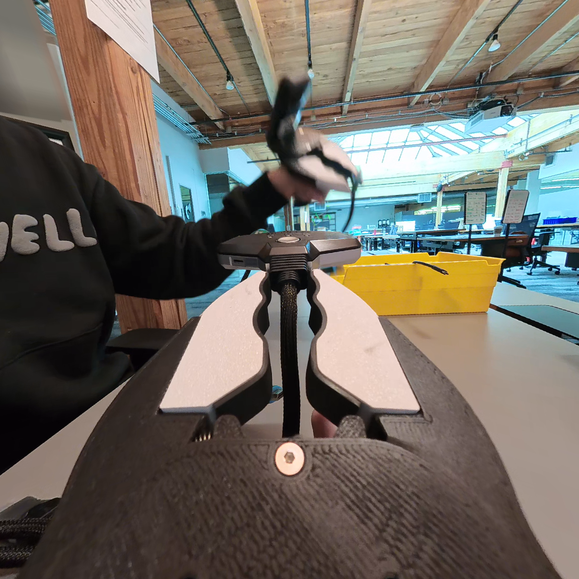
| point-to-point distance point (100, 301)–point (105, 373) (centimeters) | 11.2 |
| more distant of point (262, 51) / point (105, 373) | point (262, 51) |
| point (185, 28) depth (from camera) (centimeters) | 298.1 |
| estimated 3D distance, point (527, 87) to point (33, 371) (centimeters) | 705.4 |
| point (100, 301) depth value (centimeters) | 36.9 |
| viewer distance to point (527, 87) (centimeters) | 429.5 |
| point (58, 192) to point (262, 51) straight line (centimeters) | 390.0 |
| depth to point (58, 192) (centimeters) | 32.2 |
